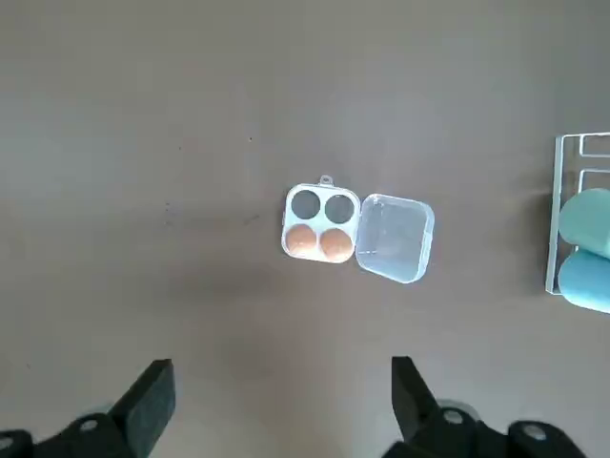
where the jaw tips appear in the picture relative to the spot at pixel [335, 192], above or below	below
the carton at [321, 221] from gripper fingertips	0.359 m
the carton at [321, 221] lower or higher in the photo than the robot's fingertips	higher
